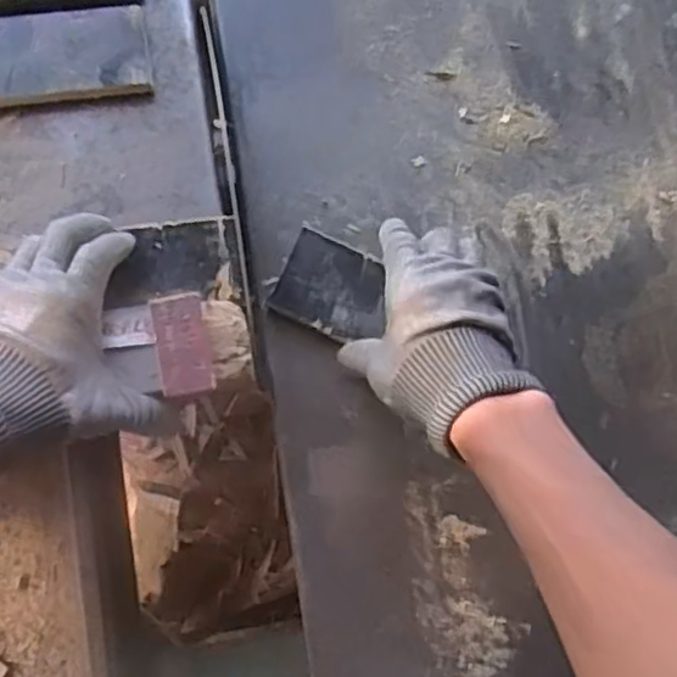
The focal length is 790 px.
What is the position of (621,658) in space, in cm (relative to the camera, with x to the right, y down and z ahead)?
(10.9, 12.4, 31.1)

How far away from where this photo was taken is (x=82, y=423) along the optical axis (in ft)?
1.461

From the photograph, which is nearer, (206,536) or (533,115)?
(533,115)

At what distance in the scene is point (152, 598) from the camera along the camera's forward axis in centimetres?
99.8

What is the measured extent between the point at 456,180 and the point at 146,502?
2.016ft

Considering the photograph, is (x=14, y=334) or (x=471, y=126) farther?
(x=471, y=126)

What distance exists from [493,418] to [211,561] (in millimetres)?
690

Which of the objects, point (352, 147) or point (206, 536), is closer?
point (352, 147)

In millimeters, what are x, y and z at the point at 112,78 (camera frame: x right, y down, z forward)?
(-163, -187, 564)

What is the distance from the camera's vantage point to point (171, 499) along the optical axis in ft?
3.240

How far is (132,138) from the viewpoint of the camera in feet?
1.881

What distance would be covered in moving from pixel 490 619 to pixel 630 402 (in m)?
0.184

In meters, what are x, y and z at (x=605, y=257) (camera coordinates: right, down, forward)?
(0.200, -0.061, 0.601)

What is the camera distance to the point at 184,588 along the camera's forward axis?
1.005 m

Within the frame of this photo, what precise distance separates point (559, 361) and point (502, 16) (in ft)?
0.889

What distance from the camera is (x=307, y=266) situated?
55.5 cm

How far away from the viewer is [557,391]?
58.2cm

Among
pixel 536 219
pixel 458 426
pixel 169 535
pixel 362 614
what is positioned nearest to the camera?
pixel 458 426

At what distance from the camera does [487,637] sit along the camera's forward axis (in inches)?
21.46

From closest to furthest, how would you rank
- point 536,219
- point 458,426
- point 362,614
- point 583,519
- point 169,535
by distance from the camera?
point 583,519 → point 458,426 → point 362,614 → point 536,219 → point 169,535

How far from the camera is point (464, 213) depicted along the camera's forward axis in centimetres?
59.1

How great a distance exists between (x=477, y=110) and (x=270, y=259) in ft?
0.645

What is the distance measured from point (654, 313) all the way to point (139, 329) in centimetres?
37.4
